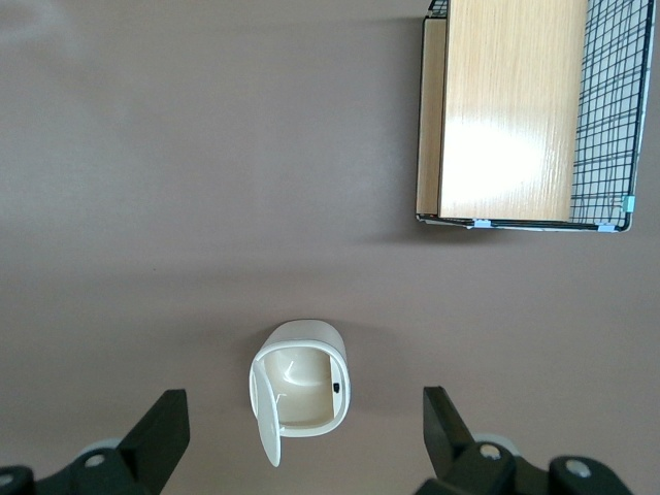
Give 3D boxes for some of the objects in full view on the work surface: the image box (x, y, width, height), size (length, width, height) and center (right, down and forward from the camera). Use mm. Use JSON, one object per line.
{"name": "white lidded container", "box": [250, 320, 101, 146], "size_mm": [137, 130, 177], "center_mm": [-39, 185, 573]}

